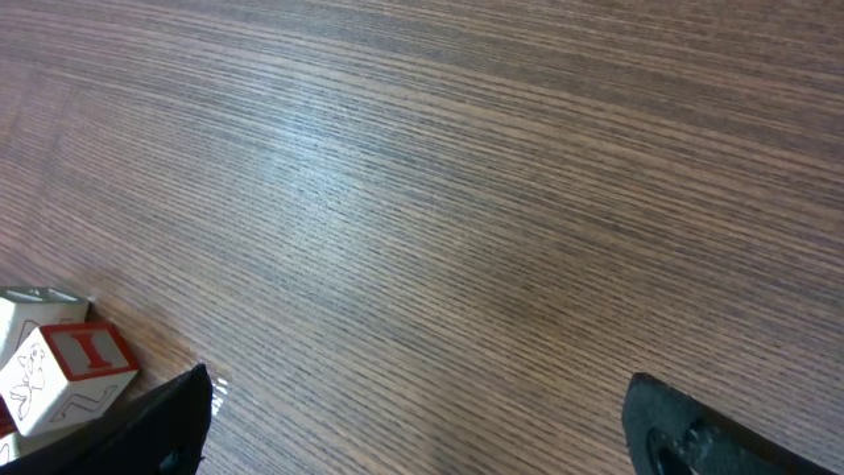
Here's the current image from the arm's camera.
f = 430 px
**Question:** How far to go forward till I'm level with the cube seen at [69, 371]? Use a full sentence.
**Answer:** The along-axis distance from the fingertips to the cube seen at [69, 371] works out to 5.1 cm.

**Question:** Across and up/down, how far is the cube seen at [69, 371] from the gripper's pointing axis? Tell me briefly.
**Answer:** The gripper should go 13.2 cm left and 4.2 cm down.

